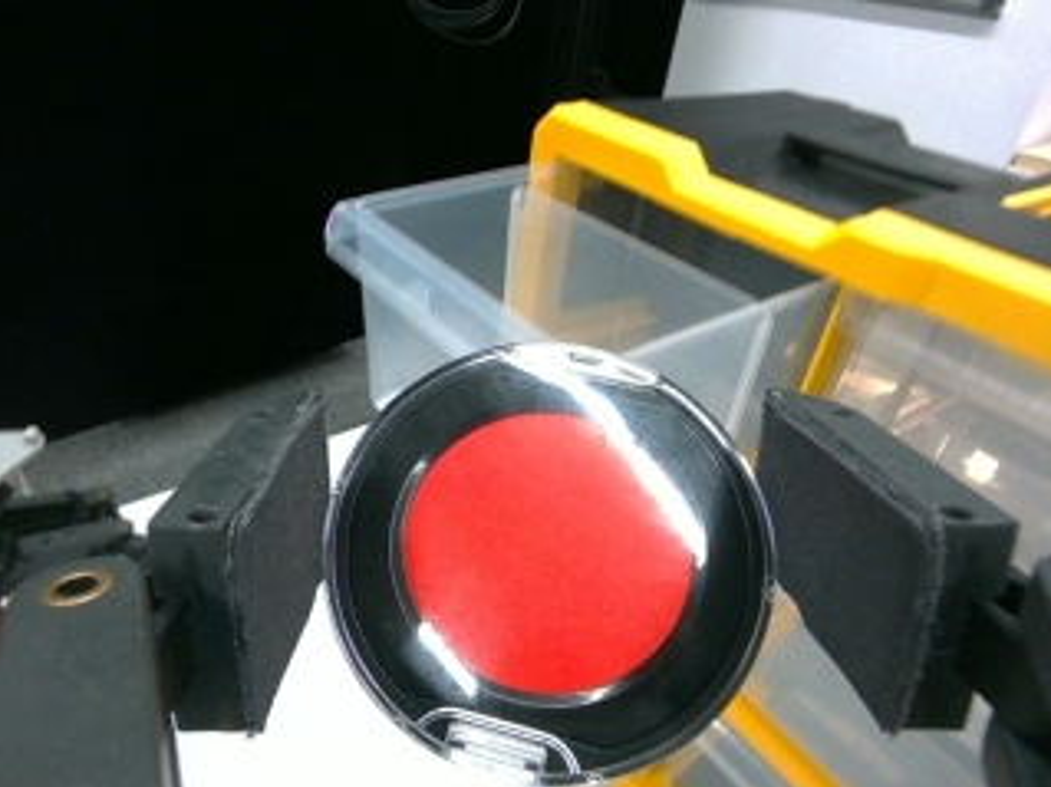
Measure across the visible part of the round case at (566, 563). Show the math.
Real size ~ 5.3 cm
Edges: (327, 563), (772, 563)
Size in pixels = 772 - 327 = 445 px
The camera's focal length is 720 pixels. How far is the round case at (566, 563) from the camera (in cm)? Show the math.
Distance from the camera = focal length * real size / size in pixels = 720 * 5.3 / 445 = 8.6 cm
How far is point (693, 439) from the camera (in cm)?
8.7
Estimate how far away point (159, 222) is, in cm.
123.7
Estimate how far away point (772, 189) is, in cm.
23.3
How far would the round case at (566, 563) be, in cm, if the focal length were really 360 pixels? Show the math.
Distance from the camera = focal length * real size / size in pixels = 360 * 5.3 / 445 = 4.3 cm
